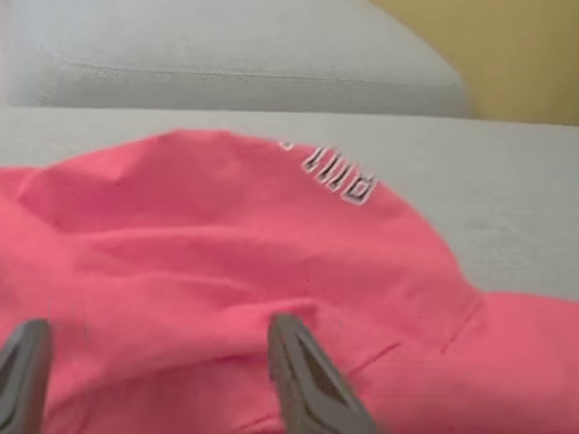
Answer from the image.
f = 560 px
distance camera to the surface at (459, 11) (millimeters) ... 870
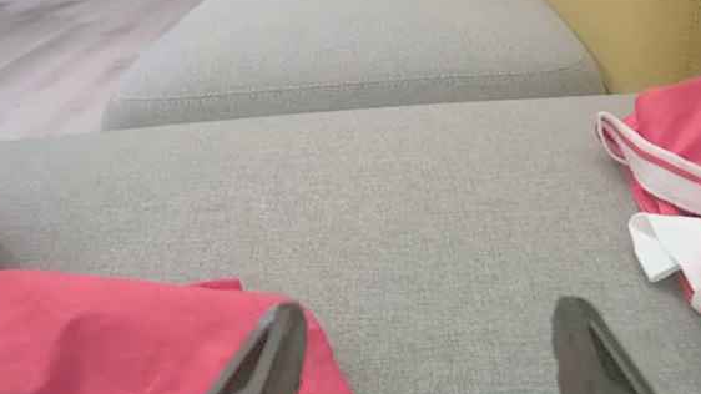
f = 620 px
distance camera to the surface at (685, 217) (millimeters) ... 247
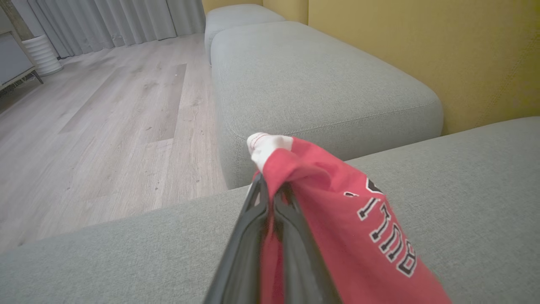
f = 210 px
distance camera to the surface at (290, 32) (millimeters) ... 922
